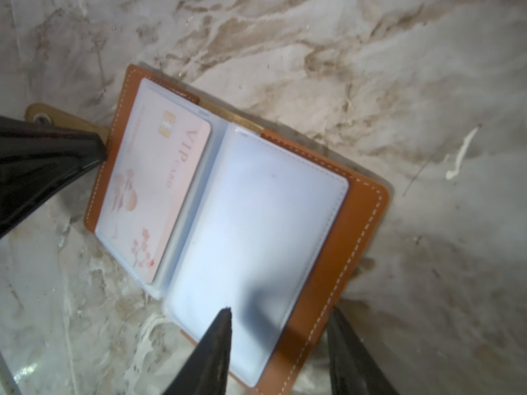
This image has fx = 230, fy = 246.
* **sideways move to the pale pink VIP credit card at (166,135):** left: 5.7 centimeters
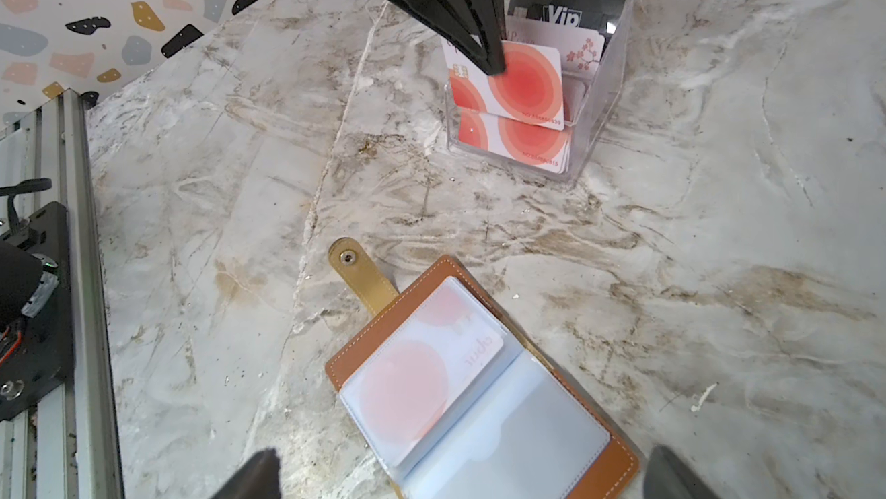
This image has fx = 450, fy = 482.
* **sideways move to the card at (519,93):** right: 4.1 centimeters
